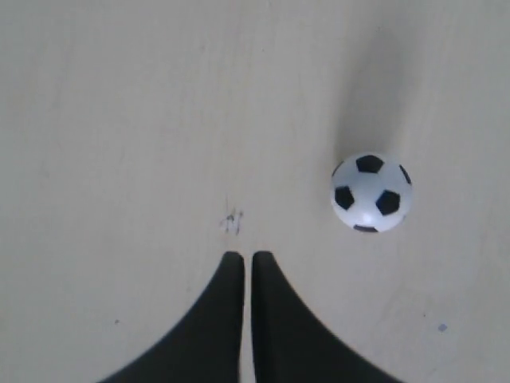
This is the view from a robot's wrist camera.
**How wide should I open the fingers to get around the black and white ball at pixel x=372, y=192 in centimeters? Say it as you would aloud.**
Three centimetres.

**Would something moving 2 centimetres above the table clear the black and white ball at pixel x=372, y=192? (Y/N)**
N.

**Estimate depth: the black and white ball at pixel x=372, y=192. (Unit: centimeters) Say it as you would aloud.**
Sixteen centimetres.

